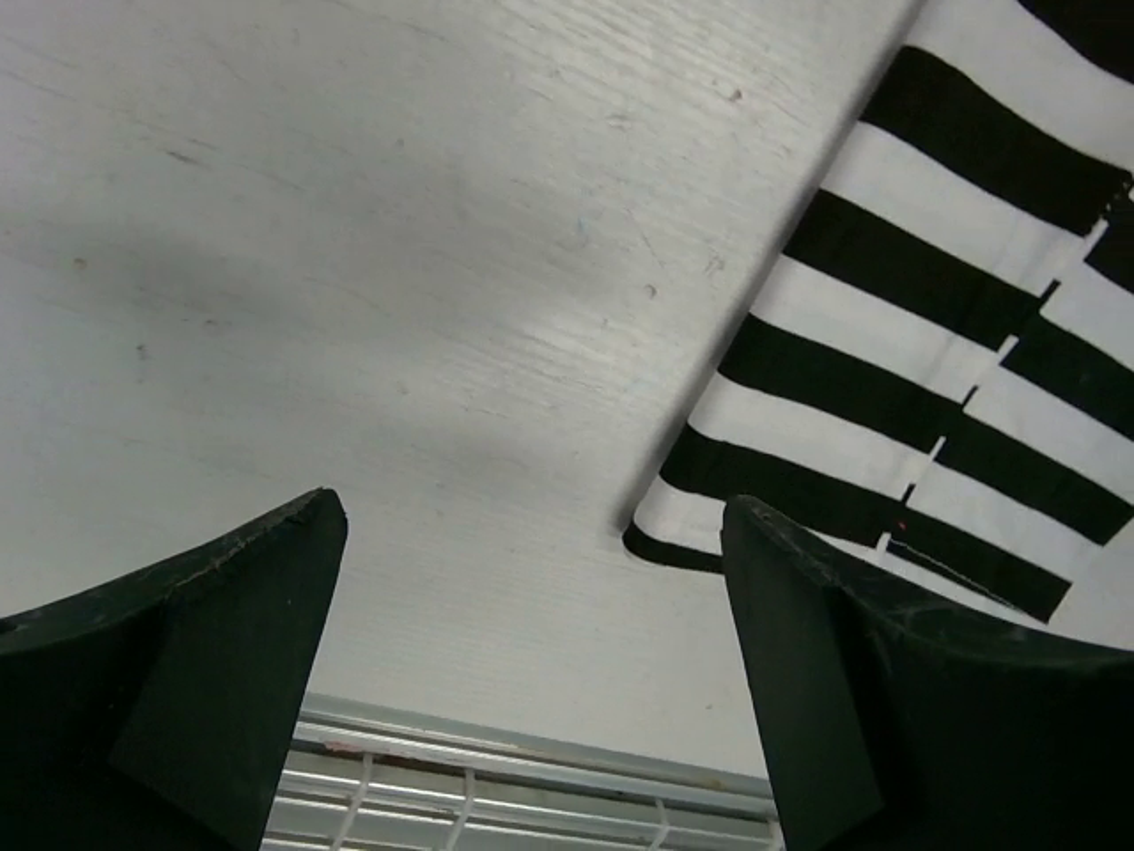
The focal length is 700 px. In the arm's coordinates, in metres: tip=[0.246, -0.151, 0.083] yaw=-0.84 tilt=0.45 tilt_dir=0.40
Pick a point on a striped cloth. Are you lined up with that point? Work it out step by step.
Striped cloth: pixel (918, 390)
Where the gripper would land: (502, 384)
Offset right in the picture ~ 0.136 m
Offset up in the picture ~ -0.009 m
Picture right, in the arm's axes = (cos(yaw), sin(yaw)) = (cos(-0.84), sin(-0.84)) = (0.667, -0.745)
Picture up, in the arm's axes = (-sin(yaw), cos(yaw)) = (0.745, 0.667)
Move = offset right * picture right + offset up * picture up = 0.136 * (0.667, -0.745) + (-0.009) * (0.745, 0.667) = (0.084, -0.107) m
New position = tip + move = (0.246, -0.151) + (0.084, -0.107) = (0.330, -0.258) m
Distance to move = sqrt(0.084**2 + (-0.107)**2) = 0.136 m
Lined up (within 0.02 m)? 0.136 >= 0.02, so no
